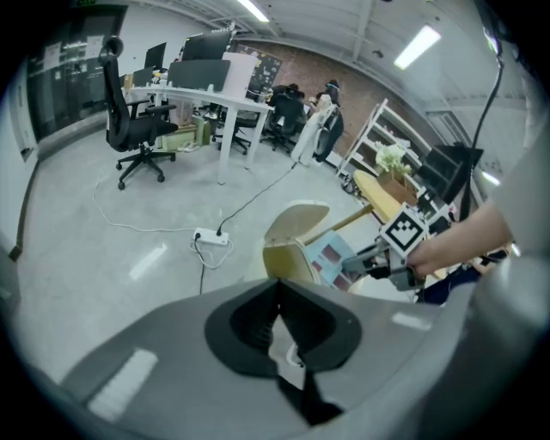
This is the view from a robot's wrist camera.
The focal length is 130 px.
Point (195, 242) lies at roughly 0.71 m from the camera.
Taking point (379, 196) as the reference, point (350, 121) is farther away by 2.18 m.
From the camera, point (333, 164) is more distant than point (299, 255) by 2.73 m.
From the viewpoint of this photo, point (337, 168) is 3.12 m away.
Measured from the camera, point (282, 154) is 2.45 m away.
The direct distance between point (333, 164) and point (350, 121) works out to 1.21 m.
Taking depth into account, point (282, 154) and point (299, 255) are 2.35 m apart.
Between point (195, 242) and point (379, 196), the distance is 0.94 m.
